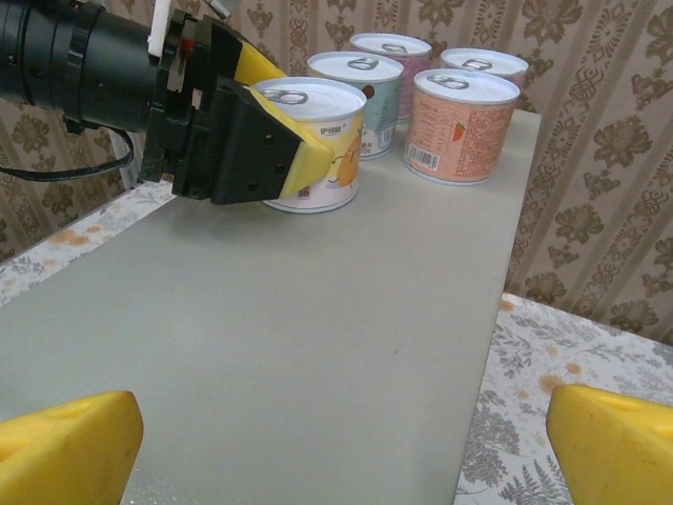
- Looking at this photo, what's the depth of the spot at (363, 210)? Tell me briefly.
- Approximately 10.7 inches.
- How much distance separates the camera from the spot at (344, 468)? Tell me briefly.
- Approximately 5.6 inches.
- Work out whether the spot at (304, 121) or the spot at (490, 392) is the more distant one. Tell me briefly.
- The more distant is the spot at (490, 392).
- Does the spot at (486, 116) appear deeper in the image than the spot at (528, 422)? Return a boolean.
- false
